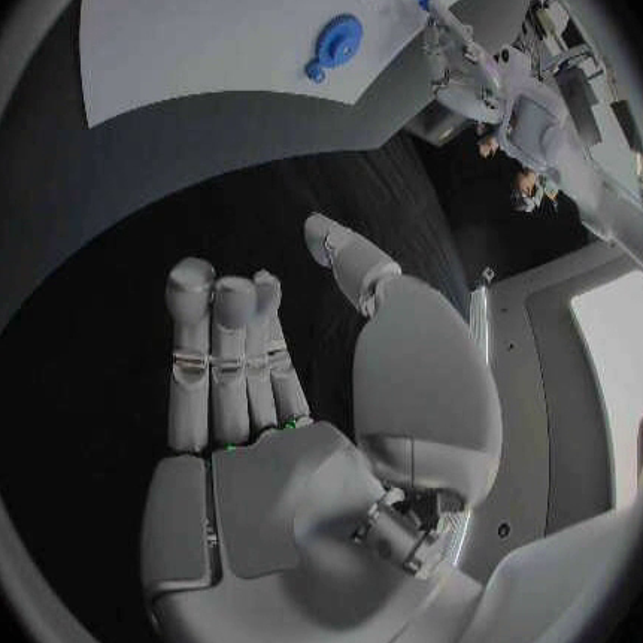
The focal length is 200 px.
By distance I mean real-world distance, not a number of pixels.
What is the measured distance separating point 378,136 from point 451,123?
1113 millimetres

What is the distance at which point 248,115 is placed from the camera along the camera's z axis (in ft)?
0.628

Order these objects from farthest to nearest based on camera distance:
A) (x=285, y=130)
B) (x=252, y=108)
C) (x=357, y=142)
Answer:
(x=357, y=142), (x=285, y=130), (x=252, y=108)

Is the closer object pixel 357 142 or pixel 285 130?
pixel 285 130

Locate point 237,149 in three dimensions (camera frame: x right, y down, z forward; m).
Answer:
(-0.124, -0.205, 0.241)

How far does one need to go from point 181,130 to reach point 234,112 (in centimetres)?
6.7

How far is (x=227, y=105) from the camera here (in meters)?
0.156

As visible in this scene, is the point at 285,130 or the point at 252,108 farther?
the point at 285,130

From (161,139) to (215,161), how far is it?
0.343 feet

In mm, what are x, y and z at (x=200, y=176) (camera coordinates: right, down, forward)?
(-175, -167, 229)

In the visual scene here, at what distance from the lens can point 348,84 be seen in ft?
0.761

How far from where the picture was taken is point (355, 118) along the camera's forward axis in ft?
1.214

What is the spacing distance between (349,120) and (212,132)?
12.98 inches

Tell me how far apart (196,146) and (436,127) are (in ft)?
5.467

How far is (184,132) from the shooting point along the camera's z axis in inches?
5.74

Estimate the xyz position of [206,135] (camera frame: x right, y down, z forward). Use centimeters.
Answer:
(-13.6, -17.7, 17.4)

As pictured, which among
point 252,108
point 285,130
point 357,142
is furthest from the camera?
point 357,142

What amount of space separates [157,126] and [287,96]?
0.549 ft

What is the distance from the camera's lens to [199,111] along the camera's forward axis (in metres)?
0.138

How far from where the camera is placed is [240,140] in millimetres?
228

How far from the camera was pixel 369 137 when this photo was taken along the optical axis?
542mm

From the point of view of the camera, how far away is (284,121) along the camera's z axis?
0.814 ft
